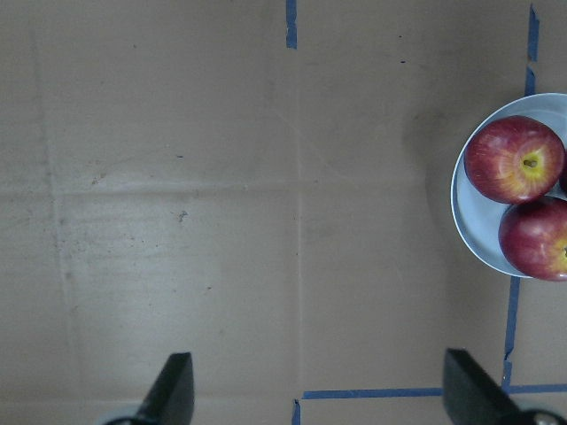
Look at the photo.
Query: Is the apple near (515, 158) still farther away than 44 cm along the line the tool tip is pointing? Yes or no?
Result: no
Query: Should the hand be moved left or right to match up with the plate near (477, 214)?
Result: Hmm, right.
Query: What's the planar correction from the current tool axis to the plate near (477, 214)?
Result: Move 18.1 cm right and 3.2 cm up.
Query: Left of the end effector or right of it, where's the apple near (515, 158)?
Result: Right.
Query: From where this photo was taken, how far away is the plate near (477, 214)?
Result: Somewhere near 41.4 cm.
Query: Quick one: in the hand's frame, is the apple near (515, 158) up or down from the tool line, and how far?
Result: Nudge it 8.6 cm up.
